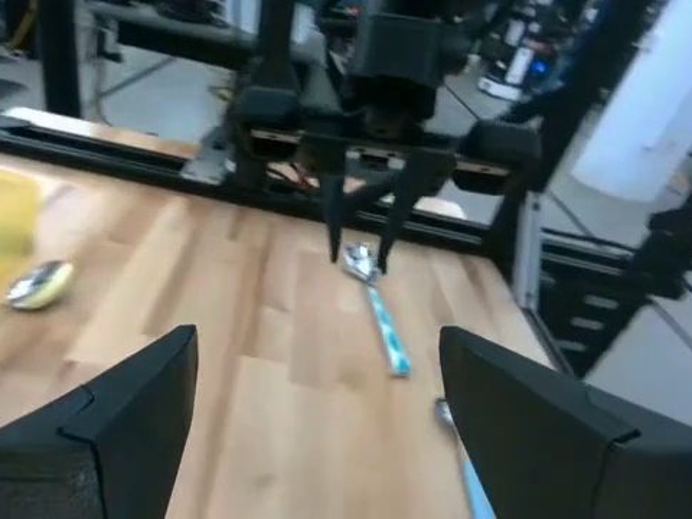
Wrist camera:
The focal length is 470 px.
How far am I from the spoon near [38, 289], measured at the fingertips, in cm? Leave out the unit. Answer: 35.9
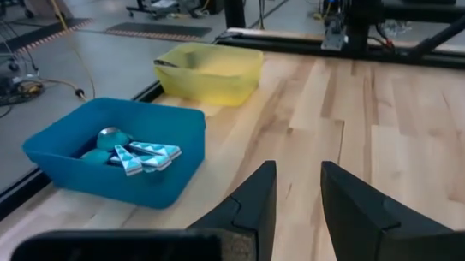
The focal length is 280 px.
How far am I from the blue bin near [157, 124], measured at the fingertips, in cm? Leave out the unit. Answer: 34.1
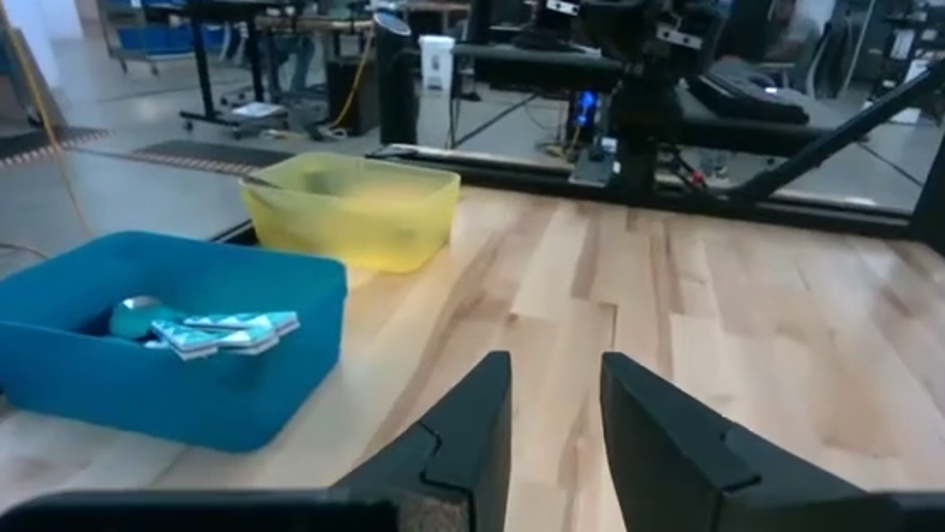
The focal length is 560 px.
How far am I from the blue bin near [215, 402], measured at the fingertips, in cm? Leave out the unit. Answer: 24.2
